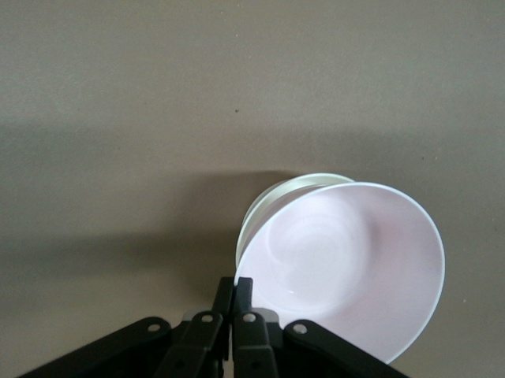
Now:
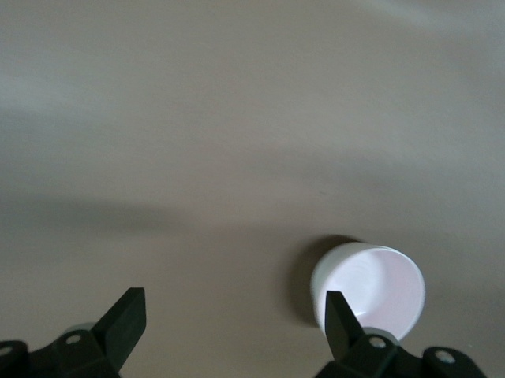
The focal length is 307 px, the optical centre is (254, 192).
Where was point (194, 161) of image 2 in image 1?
[21, 70]
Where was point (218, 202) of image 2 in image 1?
[74, 132]
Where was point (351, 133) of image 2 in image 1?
[264, 11]
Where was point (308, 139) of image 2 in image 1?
[200, 24]
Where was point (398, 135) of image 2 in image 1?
[335, 12]
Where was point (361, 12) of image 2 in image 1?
out of view
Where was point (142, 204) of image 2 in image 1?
out of view
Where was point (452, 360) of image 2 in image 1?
on the gripper
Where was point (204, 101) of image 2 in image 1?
out of view
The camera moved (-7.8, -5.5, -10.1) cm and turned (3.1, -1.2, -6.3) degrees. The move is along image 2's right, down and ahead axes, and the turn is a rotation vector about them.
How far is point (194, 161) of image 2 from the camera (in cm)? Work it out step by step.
Same point in image 1: (21, 70)
Lens distortion: small
With the camera's turn undone = (21, 70) rotated by (-3.1, 1.2, 6.3) degrees = (49, 67)
Shift in x = 49 - 194 = -145 px
Pixels from centre = 49 - 254 = -205 px
Depth = (focal length * move right - pixels from centre * move ahead) / shift = (307 * (-7.8) - (-205) * (-10.1)) / (-145) = (-2394.6 - 2070.5) / (-145) = -4465.1 / (-145) = 30.8 cm
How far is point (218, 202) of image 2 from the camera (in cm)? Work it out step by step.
Same point in image 1: (74, 132)
Lens distortion: small
With the camera's turn undone = (74, 132) rotated by (-3.1, 1.2, 6.3) degrees = (91, 131)
Shift in x = 91 - 218 = -127 px
Pixels from centre = 91 - 254 = -163 px
Depth = (focal length * move right - pixels from centre * move ahead) / shift = (307 * (-7.8) - (-163) * (-10.1)) / (-127) = (-2394.6 - 1646.3) / (-127) = -4040.9 / (-127) = 31.8 cm
